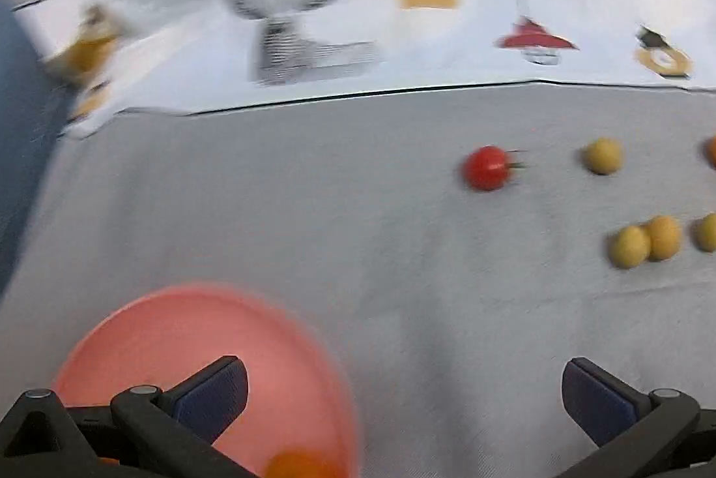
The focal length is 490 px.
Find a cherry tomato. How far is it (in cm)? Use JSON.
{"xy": [487, 168], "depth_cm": 33.5}
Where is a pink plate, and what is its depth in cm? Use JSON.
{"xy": [169, 333], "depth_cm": 27.3}
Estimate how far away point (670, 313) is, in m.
0.28
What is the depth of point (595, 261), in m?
0.31
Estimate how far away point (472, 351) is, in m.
0.28
